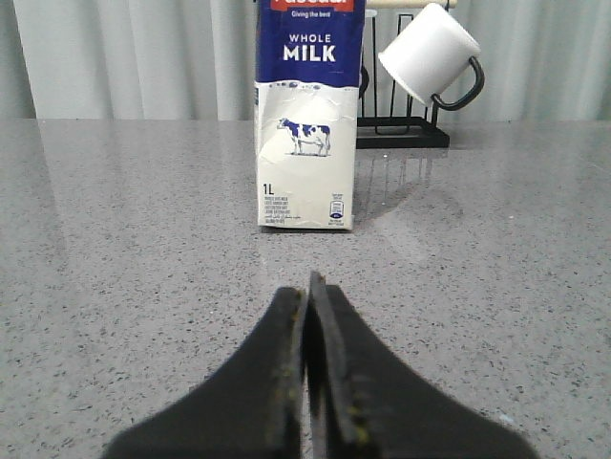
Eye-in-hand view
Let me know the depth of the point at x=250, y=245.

34.8 centimeters

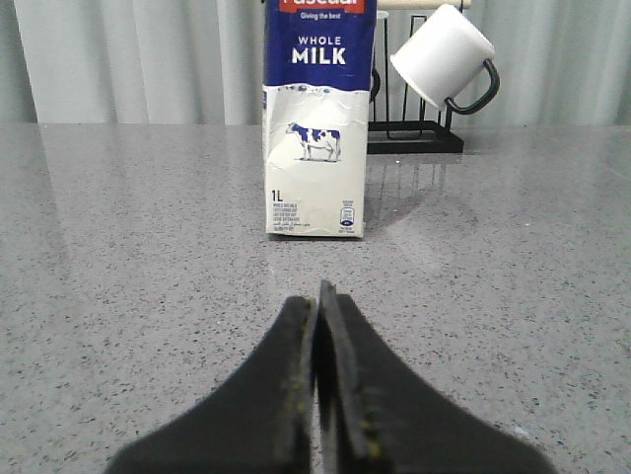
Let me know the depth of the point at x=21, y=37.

69.2 centimeters

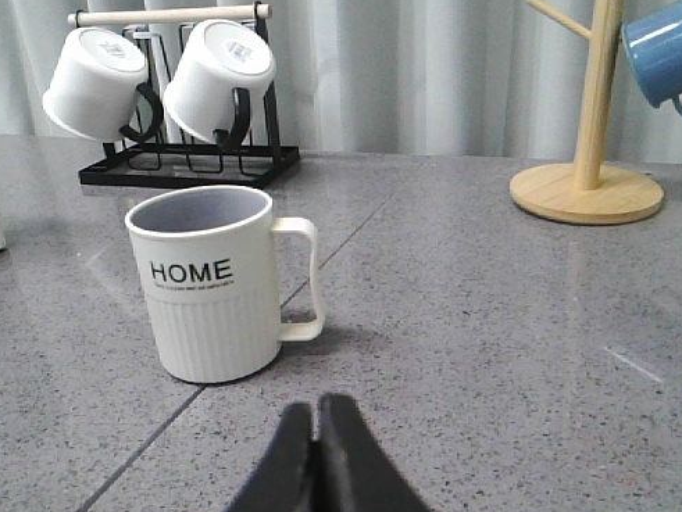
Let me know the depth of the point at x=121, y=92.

69.1 centimeters

